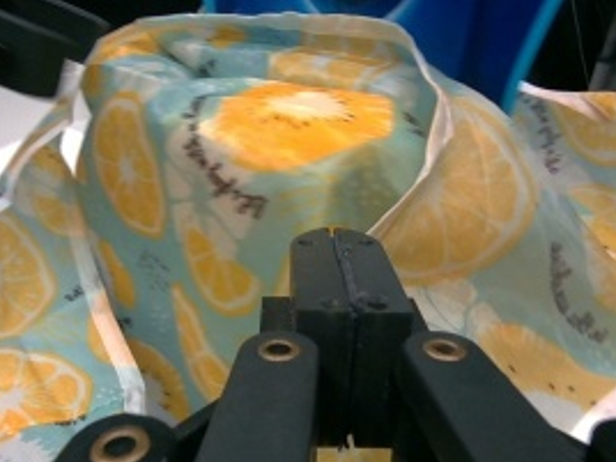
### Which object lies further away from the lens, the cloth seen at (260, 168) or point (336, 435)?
The cloth seen at (260, 168)

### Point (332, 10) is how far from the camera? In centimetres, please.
20.5 centimetres

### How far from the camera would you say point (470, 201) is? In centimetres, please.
13.0 centimetres

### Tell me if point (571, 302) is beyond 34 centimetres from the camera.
No

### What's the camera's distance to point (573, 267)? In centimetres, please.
14.5 centimetres

